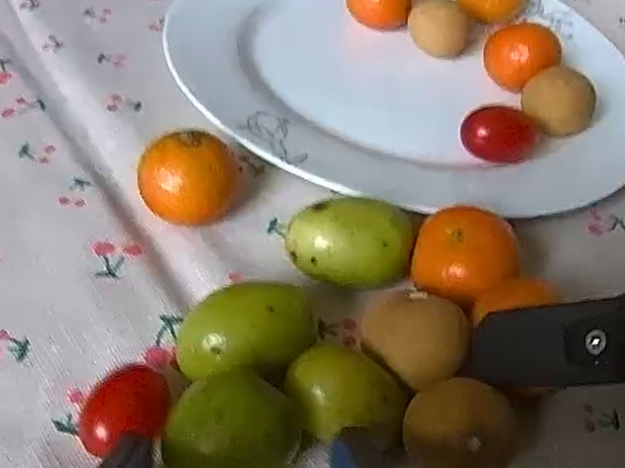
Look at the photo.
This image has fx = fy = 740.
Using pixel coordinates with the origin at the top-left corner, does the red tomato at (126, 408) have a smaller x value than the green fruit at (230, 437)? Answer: yes
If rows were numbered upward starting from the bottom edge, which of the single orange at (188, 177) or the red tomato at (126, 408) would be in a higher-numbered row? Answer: the single orange
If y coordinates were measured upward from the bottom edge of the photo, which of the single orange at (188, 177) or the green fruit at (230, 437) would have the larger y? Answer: the single orange
